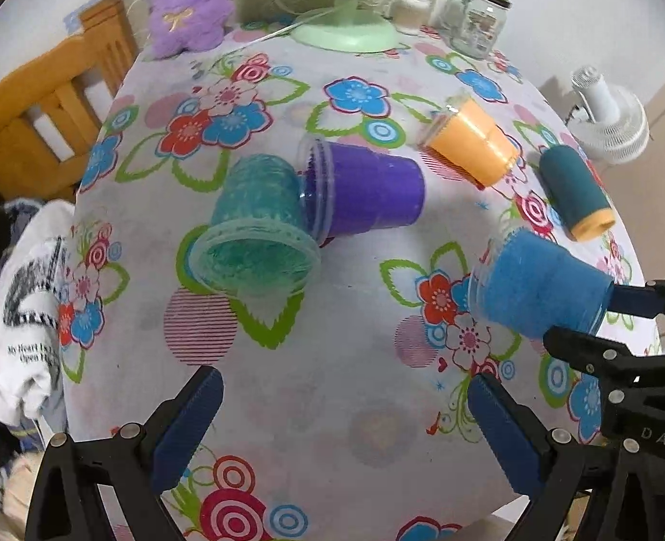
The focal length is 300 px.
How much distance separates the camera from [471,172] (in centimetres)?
24.5

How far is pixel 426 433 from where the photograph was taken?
177 mm

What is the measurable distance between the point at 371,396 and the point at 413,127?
0.864 feet

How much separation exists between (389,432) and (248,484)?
4.12 inches

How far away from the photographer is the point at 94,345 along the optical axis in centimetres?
17.5

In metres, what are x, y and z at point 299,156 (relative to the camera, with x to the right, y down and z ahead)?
(-0.030, -0.103, 0.252)

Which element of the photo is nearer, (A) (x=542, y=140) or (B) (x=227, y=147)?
(B) (x=227, y=147)

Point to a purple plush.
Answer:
(189, 0)

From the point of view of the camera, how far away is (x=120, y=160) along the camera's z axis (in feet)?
0.787

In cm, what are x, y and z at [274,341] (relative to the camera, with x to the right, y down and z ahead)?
(-3.9, 4.7, 19.4)

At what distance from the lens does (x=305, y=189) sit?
7.00 inches

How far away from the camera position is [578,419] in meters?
0.182

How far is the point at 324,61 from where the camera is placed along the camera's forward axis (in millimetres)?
320

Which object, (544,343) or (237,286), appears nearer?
(544,343)

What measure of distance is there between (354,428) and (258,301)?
0.359 feet

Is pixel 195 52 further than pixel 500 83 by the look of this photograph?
No

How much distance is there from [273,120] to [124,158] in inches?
6.56

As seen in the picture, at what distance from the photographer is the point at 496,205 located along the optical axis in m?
0.255

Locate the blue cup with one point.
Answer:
(538,279)
